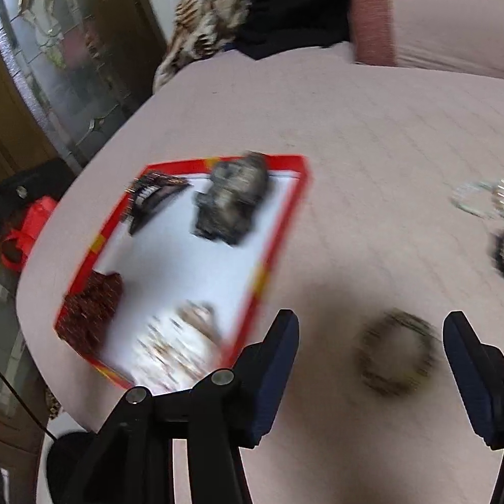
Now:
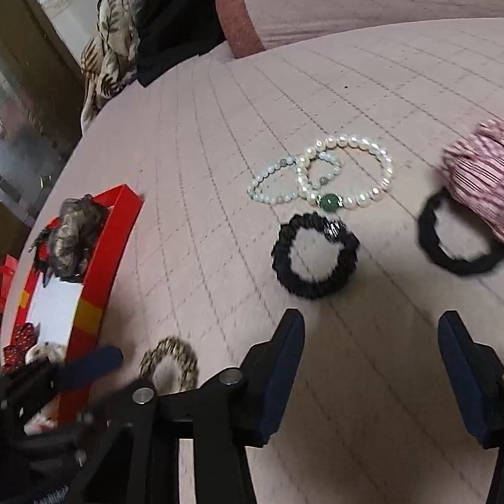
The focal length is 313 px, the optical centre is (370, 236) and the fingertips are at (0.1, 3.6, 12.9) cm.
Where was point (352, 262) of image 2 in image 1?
out of view
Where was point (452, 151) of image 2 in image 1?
out of view
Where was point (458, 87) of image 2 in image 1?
out of view
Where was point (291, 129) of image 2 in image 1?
[478, 158]
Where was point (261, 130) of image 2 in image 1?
[448, 151]
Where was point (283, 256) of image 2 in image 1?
[503, 259]
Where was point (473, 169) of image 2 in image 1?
out of view
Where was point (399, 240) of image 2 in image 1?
out of view
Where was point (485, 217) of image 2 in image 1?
out of view
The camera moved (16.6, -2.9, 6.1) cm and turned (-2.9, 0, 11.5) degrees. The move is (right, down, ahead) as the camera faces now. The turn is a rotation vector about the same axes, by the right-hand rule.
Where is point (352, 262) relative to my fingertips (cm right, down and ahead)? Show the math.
Same point in image 1: out of view, so can't triangulate
Depth ≈ 17.4 cm
Right of the camera = (x - centre x) * depth / focal length = (352 - 370) * 17.4 / 313 = -1.0 cm
Down from the camera = (y - centre y) * depth / focal length = (262 - 236) * 17.4 / 313 = 1.4 cm
From the fingertips = (right, down, depth) - fingertips = (-1.0, 1.4, 17.4) - (0.1, 3.6, 12.9) = (-1.1, -2.2, 4.5) cm
If I closed now, would that point be between the fingertips? no
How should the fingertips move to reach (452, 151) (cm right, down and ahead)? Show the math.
Same point in image 1: out of view, so can't triangulate
Depth ≈ 15.9 cm
Right of the camera ≈ 4.4 cm
Down from the camera ≈ -4.5 cm
From the fingertips = (right, down, depth) - fingertips = (4.4, -4.5, 15.9) - (0.1, 3.6, 12.9) = (4.3, -8.1, 3.0) cm
If I closed now, would that point be between the fingertips? no
